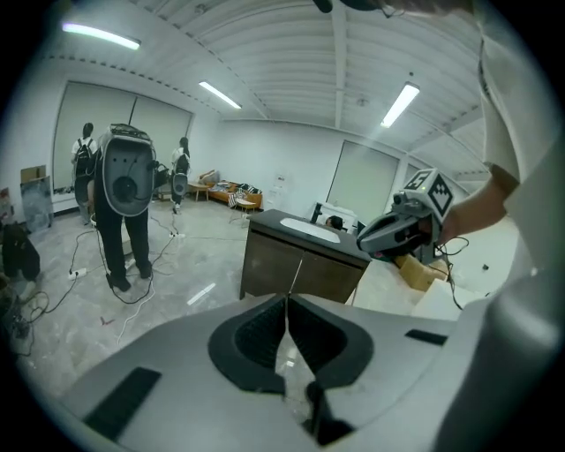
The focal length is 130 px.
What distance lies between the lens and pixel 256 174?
3773mm

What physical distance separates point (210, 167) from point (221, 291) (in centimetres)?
444.3

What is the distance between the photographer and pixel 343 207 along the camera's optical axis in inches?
132.69

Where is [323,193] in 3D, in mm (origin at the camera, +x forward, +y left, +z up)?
(3418, -994, 842)

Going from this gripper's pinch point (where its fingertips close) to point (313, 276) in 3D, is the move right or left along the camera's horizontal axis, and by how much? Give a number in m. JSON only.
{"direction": "right", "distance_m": 0.171}

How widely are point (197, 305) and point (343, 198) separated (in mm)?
3601

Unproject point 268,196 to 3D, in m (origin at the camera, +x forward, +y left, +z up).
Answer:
(3.485, 0.466, 0.774)

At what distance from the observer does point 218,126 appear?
364.4 centimetres

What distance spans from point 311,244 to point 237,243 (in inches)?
58.77

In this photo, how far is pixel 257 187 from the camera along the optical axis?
386.2 cm

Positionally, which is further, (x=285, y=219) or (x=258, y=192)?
(x=258, y=192)

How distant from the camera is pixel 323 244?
75.8 cm

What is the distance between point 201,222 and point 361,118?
393.7 cm

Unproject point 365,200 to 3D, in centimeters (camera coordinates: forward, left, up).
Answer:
(317.0, -210.0, 64.6)

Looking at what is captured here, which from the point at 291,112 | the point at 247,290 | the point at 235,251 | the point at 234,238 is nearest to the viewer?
the point at 247,290

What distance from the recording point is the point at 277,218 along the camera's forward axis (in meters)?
1.002

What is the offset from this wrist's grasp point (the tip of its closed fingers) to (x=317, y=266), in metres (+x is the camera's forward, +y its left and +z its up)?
(0.690, -0.187, -0.204)

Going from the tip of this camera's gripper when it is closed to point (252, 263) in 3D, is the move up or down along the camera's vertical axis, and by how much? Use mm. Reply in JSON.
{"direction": "down", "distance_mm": 222}

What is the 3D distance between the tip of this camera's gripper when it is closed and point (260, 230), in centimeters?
74.0

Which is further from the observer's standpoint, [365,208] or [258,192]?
[258,192]

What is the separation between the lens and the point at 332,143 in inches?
119.87

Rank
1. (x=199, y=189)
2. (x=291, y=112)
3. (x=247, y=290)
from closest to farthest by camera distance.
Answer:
(x=247, y=290), (x=291, y=112), (x=199, y=189)

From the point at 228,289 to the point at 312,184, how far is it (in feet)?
10.269

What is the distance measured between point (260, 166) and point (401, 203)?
398.9 cm

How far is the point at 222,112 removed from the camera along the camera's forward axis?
3.316 m

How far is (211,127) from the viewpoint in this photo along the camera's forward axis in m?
3.435

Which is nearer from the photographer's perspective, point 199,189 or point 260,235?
point 260,235
